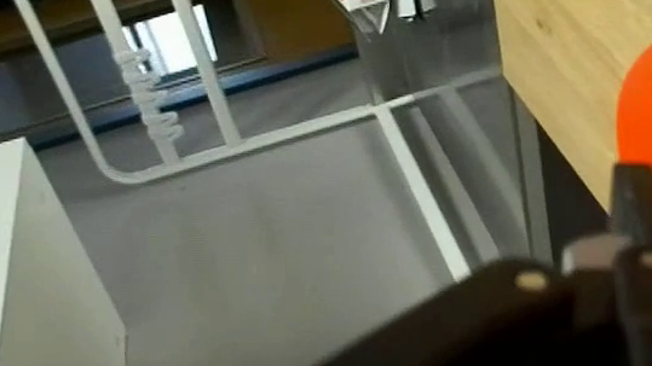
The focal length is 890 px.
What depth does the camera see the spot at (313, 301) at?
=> 4.3 feet
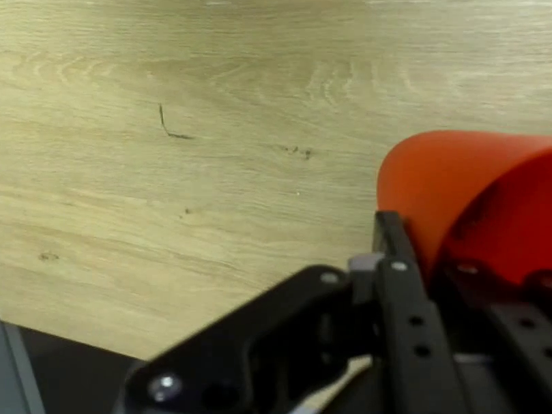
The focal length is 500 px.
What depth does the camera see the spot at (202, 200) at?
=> 1.5 feet
